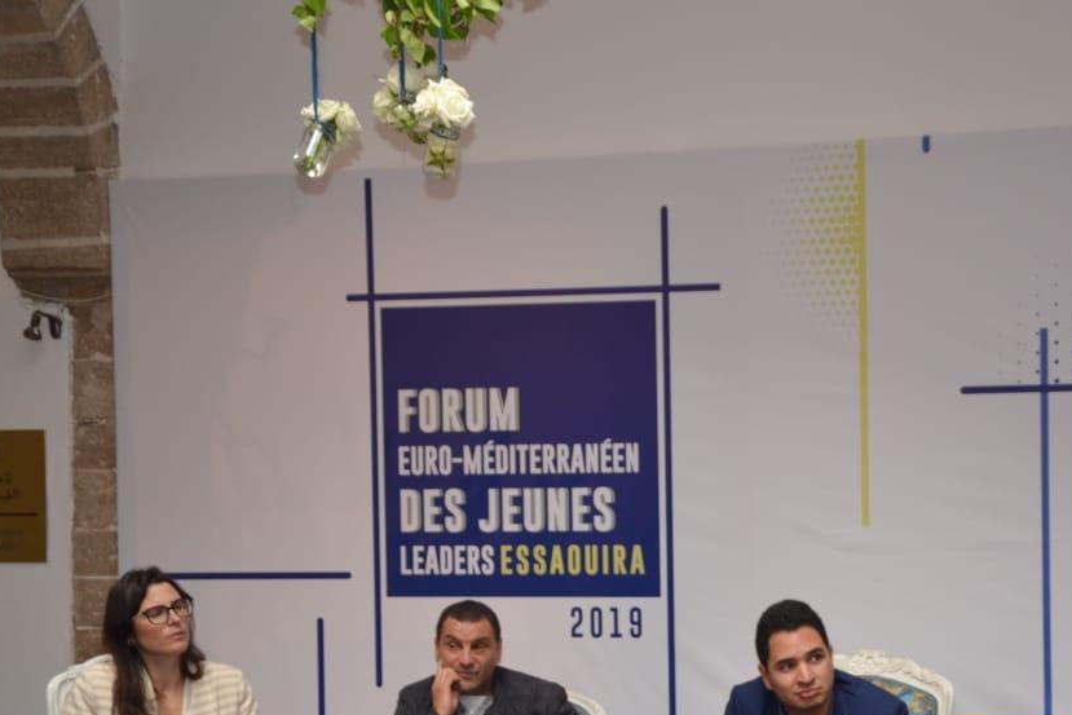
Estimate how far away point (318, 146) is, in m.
2.508
